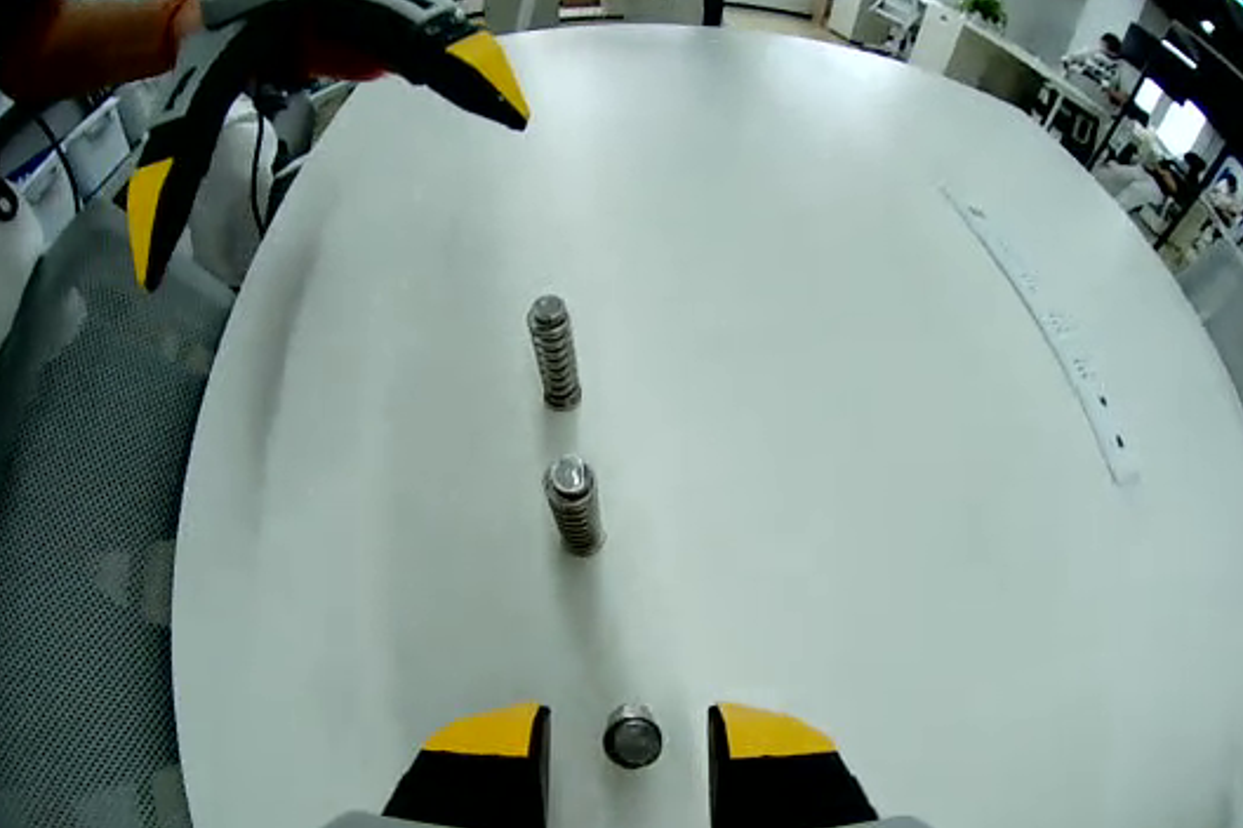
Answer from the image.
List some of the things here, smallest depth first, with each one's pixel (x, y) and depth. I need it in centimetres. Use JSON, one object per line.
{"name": "metal cylinder", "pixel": [570, 485], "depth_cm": 13.5}
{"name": "metal cylinder", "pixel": [549, 323], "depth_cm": 16.1}

